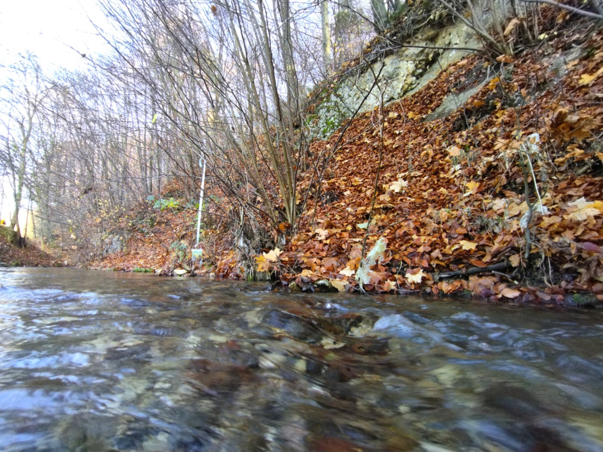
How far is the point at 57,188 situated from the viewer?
1670 cm

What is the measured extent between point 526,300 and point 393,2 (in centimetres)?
978

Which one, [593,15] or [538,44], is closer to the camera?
[593,15]

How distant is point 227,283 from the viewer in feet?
14.3

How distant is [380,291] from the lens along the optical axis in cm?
322

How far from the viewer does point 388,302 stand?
279 centimetres

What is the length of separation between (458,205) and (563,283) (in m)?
1.47

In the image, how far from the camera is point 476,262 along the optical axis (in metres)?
2.91

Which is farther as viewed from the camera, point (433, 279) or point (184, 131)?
point (184, 131)

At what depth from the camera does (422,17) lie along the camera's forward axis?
784 cm

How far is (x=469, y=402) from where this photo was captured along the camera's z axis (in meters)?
1.15

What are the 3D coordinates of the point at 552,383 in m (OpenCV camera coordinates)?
(1.01, 0.63, 1.26)

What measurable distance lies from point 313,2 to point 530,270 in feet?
12.4

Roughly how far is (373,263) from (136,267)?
25.3 ft

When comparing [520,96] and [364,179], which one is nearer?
[520,96]

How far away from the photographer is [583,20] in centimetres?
466

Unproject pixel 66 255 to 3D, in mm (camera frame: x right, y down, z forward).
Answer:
(-11400, 1445, 15234)

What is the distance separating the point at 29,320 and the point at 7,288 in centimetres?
243

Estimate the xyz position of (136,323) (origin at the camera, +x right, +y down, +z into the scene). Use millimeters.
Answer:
(-1046, 617, 1985)

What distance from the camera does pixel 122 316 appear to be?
2168 millimetres

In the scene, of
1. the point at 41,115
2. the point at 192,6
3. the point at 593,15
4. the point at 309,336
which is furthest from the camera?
the point at 41,115

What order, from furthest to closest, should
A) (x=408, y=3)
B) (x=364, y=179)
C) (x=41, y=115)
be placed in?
(x=41, y=115) → (x=408, y=3) → (x=364, y=179)

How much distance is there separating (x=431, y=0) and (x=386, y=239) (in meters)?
7.28
